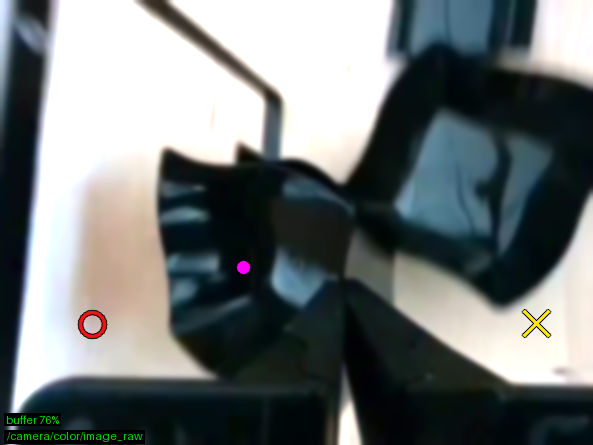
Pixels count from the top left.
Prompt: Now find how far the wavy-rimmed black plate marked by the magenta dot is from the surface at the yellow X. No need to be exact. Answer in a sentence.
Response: The surface at the yellow X and the wavy-rimmed black plate marked by the magenta dot are 13 centimeters apart.

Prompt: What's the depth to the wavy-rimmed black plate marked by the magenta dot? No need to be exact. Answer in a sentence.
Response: The depth of the wavy-rimmed black plate marked by the magenta dot is 14 centimeters.

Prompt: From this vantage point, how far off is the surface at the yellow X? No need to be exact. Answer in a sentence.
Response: The image puts the surface at the yellow X at a depth of 17 centimeters.

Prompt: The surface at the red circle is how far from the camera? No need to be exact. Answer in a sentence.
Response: Looking through the camera, the surface at the red circle is about 26 centimeters away.

